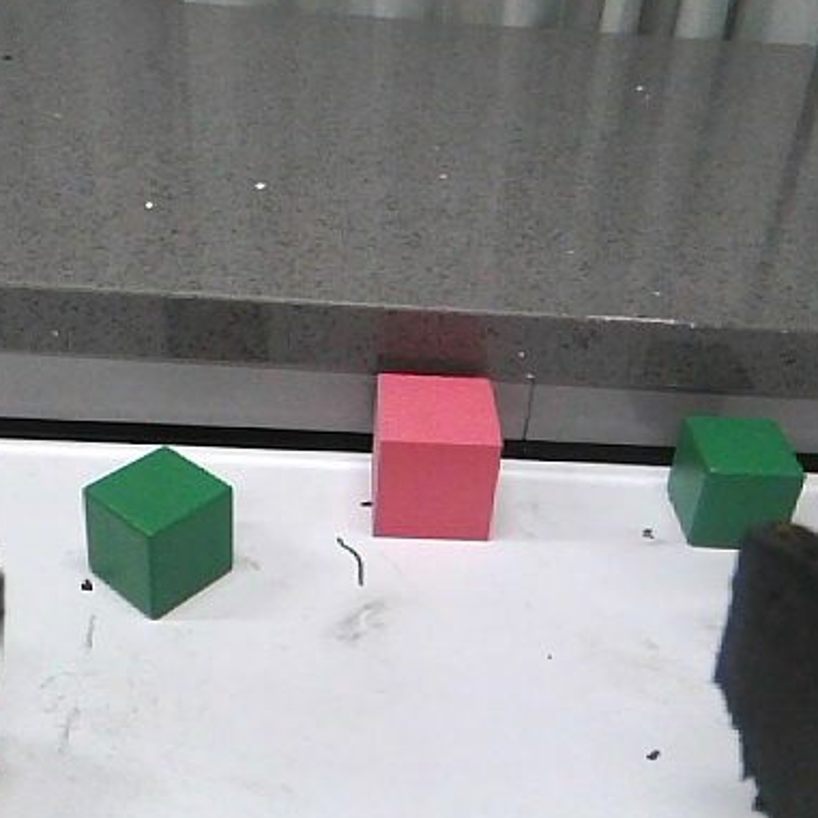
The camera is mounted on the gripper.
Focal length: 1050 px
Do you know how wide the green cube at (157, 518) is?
roughly 7.4cm
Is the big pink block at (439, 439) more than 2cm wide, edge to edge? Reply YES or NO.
YES
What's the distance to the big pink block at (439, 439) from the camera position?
Its depth is about 49.9cm.
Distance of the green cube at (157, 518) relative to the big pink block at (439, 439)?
About 13.5cm apart.
